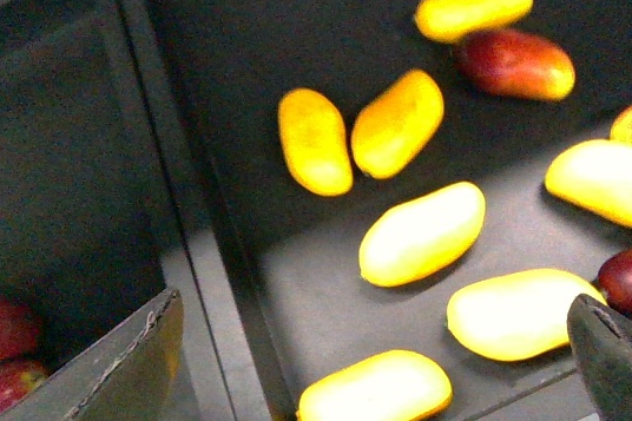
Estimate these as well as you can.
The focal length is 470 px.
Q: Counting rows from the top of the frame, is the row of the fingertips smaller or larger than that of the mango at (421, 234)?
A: larger
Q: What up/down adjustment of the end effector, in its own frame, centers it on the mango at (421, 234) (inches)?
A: 5.8 down
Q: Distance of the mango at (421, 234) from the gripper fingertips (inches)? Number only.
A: 11.6
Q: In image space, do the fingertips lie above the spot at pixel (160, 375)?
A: yes
